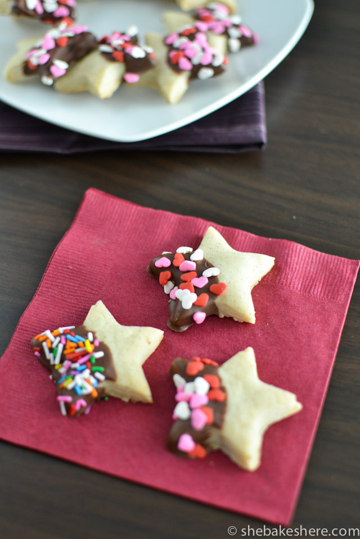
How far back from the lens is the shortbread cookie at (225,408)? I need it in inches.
Estimated at 12.5 in.
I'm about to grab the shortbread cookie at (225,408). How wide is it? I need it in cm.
I'd estimate 5.3 cm.
